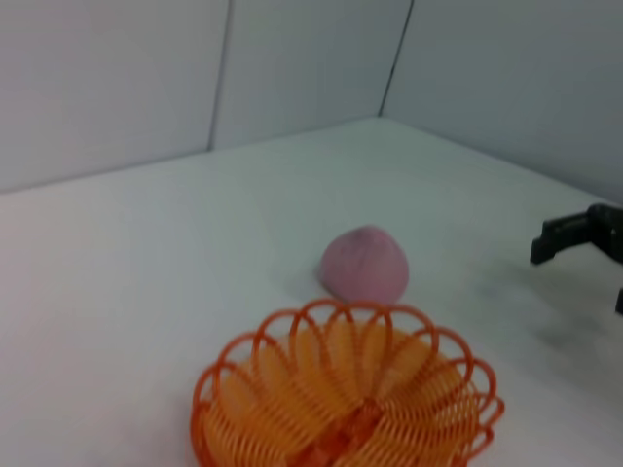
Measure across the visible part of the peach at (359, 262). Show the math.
Physical size ≈ 6.3 cm
Opposite edges: (320, 260), (408, 266)
Size in the image = sqrt((408 - 320)^2 + (266 - 260)^2) = 88 px
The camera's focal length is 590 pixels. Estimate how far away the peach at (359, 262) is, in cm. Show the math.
Distance from the camera = focal length * physical size / size in the image = 590 * 6.3 / 88 = 42.2 cm
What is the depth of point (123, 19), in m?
0.47
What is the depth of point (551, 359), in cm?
41.8
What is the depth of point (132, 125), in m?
0.53
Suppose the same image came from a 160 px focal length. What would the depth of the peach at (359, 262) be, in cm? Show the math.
Distance from the camera = focal length * physical size / size in the image = 160 * 6.3 / 88 = 11.5 cm
